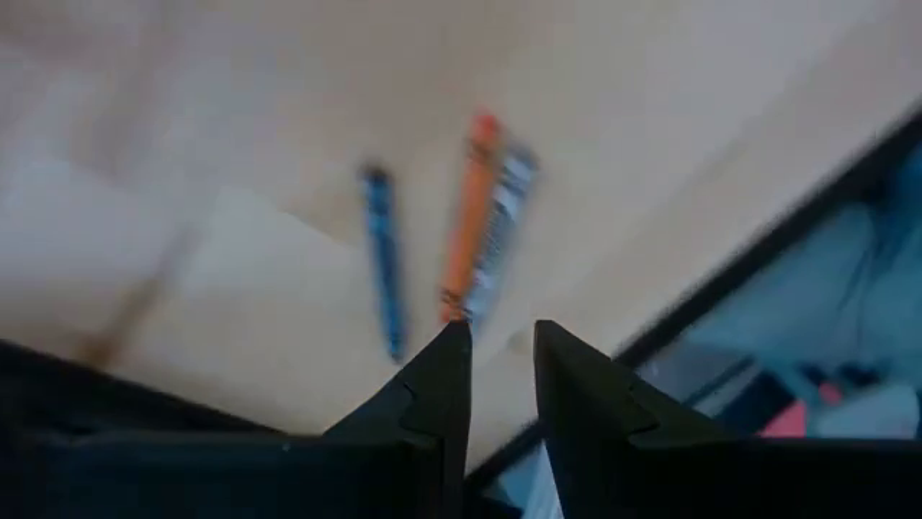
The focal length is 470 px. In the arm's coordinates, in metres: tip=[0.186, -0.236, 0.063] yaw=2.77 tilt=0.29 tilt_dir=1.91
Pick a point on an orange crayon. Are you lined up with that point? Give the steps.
Orange crayon: pixel (481, 175)
Where the gripper would land: (453, 209)
Error right in the picture ≈ 0.010 m
Error up in the picture ≈ 0.013 m
Picture right, in the arm's axes = (cos(yaw), sin(yaw)) = (cos(2.77), sin(2.77)) = (-0.932, 0.363)
Picture up, in the arm's axes = (-sin(yaw), cos(yaw)) = (-0.363, -0.932)
Move = error right × picture right + error up × picture up = 0.010 × (-0.932, 0.363) + 0.013 × (-0.363, -0.932) = (-0.014, -0.008) m
Target = tip + move = (0.186, -0.236) + (-0.014, -0.008) = (0.172, -0.244) m
Length of the move = √((-0.014)² + (-0.008)²) = 0.016 m
Lined up (within 0.02 m)? 0.016 < 0.02, so yes
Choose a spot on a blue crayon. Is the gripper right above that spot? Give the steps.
Blue crayon: pixel (376, 179)
Where the gripper would land: (453, 209)
Error right in the picture ≈ -0.026 m
Error up in the picture ≈ 0.014 m
Picture right, in the arm's axes = (cos(yaw), sin(yaw)) = (cos(2.77), sin(2.77)) = (-0.932, 0.363)
Picture up, in the arm's axes = (-sin(yaw), cos(yaw)) = (-0.363, -0.932)
Move = error right × picture right + error up × picture up = -0.026 × (-0.932, 0.363) + 0.014 × (-0.363, -0.932) = (0.019, -0.022) m
Target = tip + move = (0.186, -0.236) + (0.019, -0.022) = (0.205, -0.258) m
Length of the move = √(0.019² + (-0.022)²) = 0.029 m
Lined up (within 0.02 m)? 0.029 ≥ 0.02, so no
